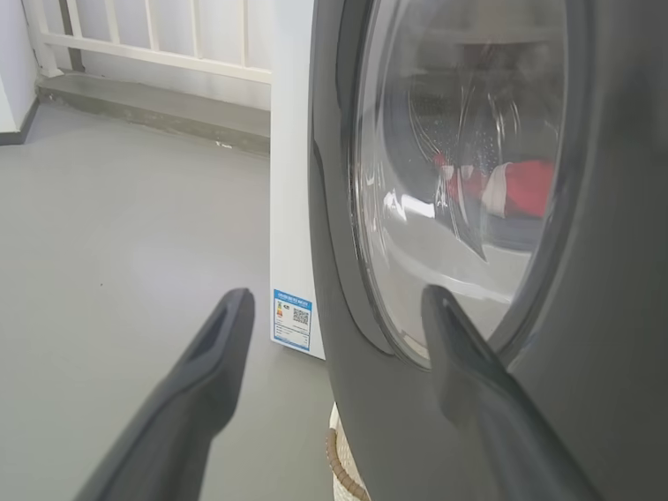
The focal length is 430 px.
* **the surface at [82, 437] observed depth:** 611 millimetres
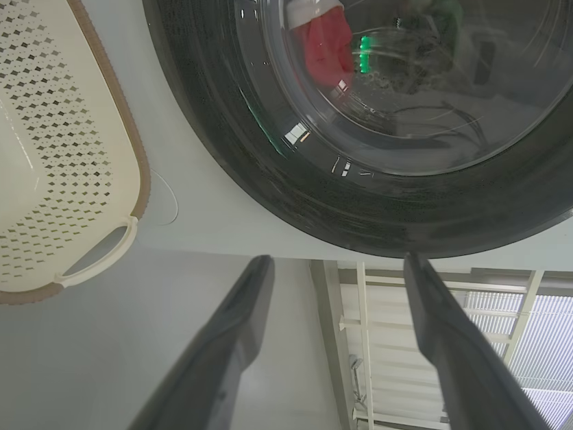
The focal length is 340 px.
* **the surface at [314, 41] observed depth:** 381 millimetres
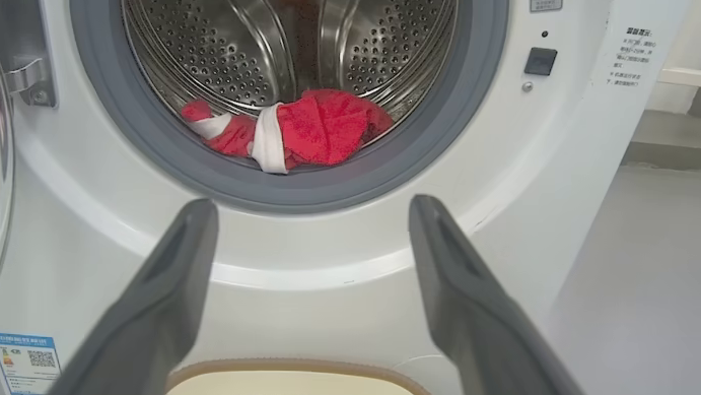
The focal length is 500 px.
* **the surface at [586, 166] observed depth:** 441 millimetres
